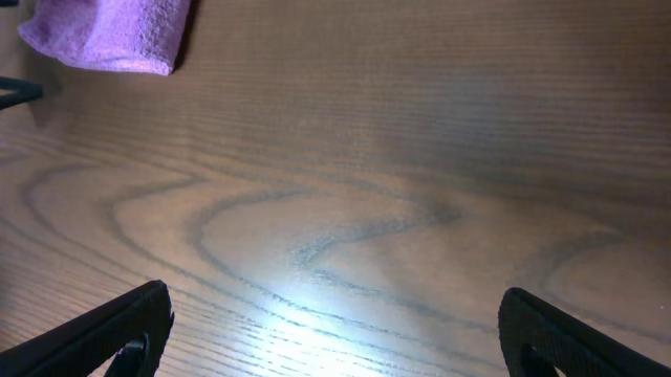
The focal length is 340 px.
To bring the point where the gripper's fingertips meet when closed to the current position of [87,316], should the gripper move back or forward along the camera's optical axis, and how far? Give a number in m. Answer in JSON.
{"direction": "back", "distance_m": 0.024}

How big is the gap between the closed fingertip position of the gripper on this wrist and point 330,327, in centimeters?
13.8

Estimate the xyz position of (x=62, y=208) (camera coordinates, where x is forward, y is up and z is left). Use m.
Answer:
(0.310, -0.020, 0.249)

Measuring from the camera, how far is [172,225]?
0.886 ft

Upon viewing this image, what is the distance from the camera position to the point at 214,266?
253 mm

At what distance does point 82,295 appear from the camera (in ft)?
0.943

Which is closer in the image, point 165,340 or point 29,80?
point 165,340

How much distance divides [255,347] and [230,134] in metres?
0.158

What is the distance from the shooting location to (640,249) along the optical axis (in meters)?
0.178

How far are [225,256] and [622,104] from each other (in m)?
0.269

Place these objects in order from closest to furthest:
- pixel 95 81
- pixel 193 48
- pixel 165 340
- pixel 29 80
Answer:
pixel 165 340, pixel 193 48, pixel 95 81, pixel 29 80

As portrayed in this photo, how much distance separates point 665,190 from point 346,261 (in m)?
0.179

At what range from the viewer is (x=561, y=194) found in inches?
7.58

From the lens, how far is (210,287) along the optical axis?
0.252 meters

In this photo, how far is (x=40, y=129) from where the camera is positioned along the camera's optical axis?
1.103 feet

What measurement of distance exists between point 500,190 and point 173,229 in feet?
0.783

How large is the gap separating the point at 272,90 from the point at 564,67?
0.195 m

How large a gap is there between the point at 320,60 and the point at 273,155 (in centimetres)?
7.9

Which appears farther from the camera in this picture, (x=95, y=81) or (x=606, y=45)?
(x=95, y=81)

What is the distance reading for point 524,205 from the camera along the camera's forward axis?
0.197m

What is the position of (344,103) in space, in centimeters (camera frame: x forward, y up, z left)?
(24.2, 6.0, -0.8)

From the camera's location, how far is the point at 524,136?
0.666 feet

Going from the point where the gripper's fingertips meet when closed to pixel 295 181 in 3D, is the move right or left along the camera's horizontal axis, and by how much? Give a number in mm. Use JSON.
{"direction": "left", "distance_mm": 26}

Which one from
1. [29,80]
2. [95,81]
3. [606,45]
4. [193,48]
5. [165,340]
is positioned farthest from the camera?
[29,80]

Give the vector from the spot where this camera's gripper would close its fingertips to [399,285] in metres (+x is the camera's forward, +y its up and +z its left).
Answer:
(0.117, -0.026, -0.042)

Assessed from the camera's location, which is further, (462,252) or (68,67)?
(68,67)

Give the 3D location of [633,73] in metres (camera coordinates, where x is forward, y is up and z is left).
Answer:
(0.191, 0.064, -0.171)
